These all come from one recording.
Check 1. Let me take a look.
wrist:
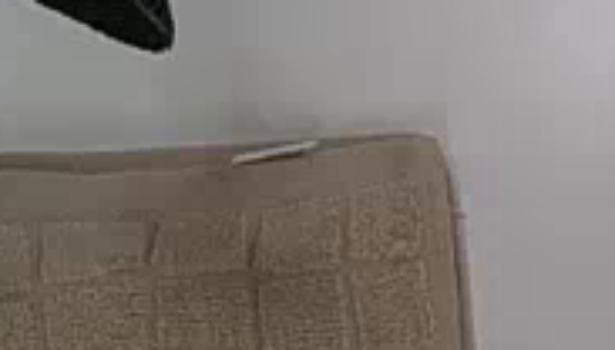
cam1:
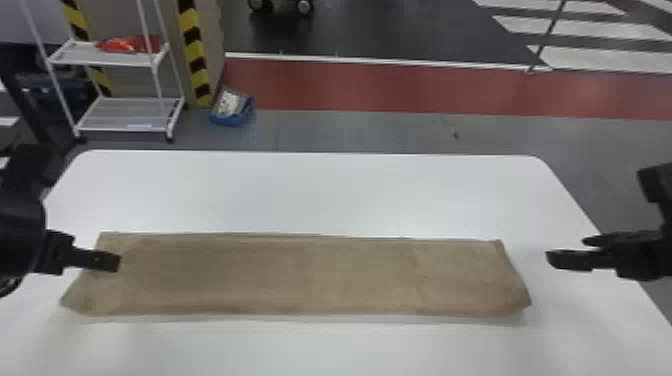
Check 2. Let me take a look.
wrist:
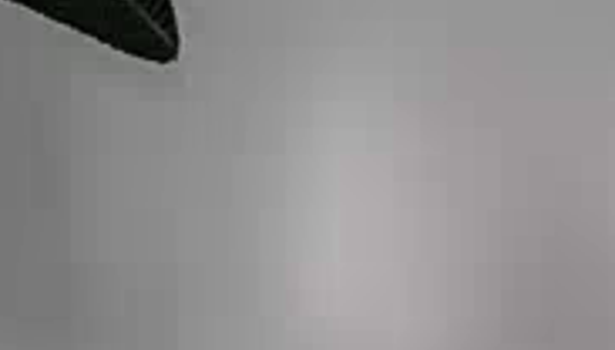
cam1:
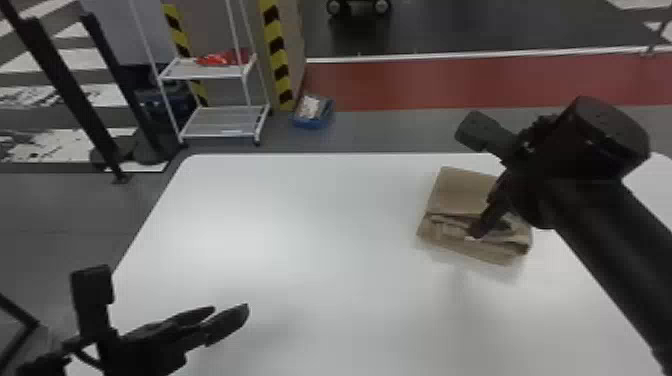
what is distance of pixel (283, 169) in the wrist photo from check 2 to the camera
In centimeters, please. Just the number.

27.9

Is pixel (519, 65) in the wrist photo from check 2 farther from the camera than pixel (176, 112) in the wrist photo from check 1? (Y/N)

Y

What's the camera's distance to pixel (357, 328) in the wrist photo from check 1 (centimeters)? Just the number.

24.3

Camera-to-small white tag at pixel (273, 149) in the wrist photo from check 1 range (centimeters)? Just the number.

24.7

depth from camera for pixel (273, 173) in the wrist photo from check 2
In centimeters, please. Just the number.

27.7

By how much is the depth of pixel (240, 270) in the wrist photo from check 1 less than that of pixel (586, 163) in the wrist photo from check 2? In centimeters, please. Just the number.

14.3

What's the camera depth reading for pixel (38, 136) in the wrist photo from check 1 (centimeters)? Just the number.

23.9

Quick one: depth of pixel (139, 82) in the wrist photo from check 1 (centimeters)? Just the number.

24.6

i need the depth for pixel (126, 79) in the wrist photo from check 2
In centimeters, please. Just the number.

23.2

